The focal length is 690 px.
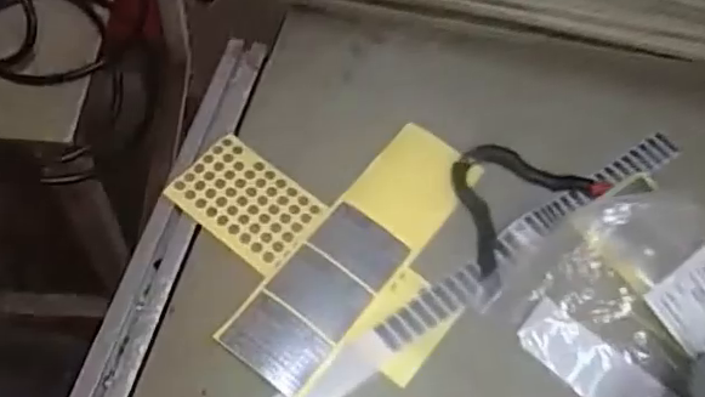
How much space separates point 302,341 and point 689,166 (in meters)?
0.445

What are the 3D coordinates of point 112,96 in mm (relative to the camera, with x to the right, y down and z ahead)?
(-254, -108, 723)

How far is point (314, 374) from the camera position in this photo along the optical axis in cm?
53.0

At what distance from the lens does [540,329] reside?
0.554 m

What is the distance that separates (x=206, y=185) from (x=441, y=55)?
282 millimetres

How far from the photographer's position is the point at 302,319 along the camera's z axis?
55.1 cm

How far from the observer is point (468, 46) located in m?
0.711

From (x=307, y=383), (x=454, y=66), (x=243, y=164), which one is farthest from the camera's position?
(x=454, y=66)

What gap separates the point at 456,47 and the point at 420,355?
1.070 feet

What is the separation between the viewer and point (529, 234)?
591 millimetres

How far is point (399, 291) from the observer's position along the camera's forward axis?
0.578m

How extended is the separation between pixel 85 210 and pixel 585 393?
581 millimetres

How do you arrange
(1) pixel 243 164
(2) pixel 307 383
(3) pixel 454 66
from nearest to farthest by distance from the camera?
(2) pixel 307 383
(1) pixel 243 164
(3) pixel 454 66

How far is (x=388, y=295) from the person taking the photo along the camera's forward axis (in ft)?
1.880

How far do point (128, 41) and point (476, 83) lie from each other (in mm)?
366

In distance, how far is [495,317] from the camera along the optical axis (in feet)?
1.835

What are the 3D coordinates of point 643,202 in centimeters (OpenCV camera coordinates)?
(22.5, 0.3, 54.5)

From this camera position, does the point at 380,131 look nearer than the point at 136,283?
No

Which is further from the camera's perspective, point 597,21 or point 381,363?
point 597,21

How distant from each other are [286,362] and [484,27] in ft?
1.263

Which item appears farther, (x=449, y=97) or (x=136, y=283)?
(x=449, y=97)

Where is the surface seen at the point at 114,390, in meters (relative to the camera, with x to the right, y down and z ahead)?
(-0.177, 0.143, 0.515)

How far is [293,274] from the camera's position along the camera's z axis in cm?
57.1
